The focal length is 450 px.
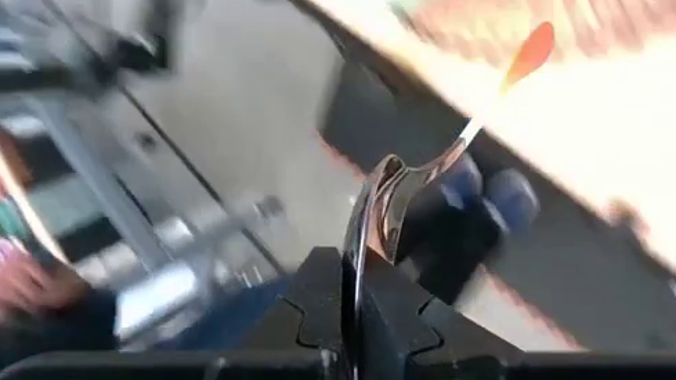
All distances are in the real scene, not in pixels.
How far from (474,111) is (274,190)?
1669mm

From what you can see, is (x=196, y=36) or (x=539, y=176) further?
(x=196, y=36)

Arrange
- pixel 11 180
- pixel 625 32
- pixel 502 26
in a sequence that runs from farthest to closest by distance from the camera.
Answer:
1. pixel 11 180
2. pixel 502 26
3. pixel 625 32

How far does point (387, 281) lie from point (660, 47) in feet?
1.161

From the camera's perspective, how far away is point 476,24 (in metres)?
0.411

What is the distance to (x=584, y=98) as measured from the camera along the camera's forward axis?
379mm

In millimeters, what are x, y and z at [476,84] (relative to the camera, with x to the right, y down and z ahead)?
(131, -100, 435)

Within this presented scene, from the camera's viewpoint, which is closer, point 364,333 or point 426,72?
point 364,333

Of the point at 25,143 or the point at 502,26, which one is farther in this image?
the point at 25,143

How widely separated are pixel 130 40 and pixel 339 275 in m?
0.780

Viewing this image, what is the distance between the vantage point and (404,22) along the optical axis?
18.08 inches

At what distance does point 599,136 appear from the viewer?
38.3 cm

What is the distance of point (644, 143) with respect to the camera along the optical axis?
364 mm

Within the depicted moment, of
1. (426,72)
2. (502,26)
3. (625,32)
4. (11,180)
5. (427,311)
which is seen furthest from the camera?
(11,180)

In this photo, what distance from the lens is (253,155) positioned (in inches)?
81.42

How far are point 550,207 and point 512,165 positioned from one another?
52 mm

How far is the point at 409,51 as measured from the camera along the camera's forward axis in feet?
1.539

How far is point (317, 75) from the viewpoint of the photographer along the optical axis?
1.599 meters

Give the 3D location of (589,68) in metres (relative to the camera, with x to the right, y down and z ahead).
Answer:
(0.199, -0.097, 0.368)

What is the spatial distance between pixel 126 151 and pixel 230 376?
3.115m

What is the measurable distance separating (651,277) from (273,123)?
5.305 ft

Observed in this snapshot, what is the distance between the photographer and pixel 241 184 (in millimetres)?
2241

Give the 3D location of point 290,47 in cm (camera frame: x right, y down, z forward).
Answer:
(-17.7, -52.8, 164.2)
